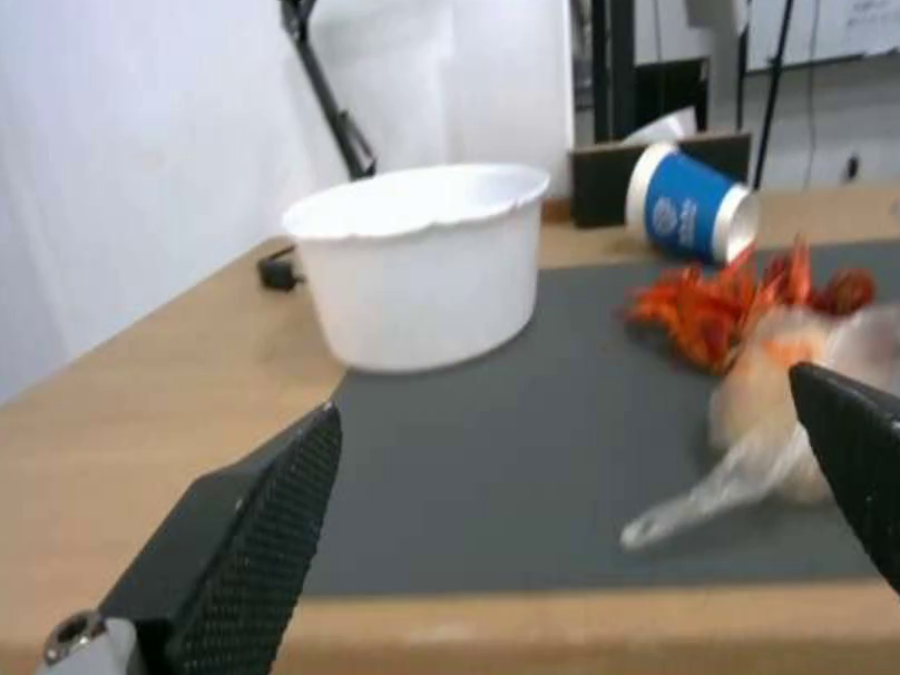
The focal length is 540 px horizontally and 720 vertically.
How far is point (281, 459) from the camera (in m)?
0.096
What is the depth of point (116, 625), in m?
0.066
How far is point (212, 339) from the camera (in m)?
0.534
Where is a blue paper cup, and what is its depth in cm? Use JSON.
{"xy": [685, 207], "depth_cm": 54.3}
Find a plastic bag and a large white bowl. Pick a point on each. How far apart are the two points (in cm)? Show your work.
Plastic bag: at (760, 433), depth ≈ 24.4 cm
Large white bowl: at (418, 257), depth ≈ 37.9 cm
Difference in the image plane ≈ 19.5 cm
Depth difference = 37.9 - 24.4 = 13.5 cm
Straight-line distance = √(difference in the image plane² + depth difference²) = √(19.5² + 13.5²) = 23.7 cm
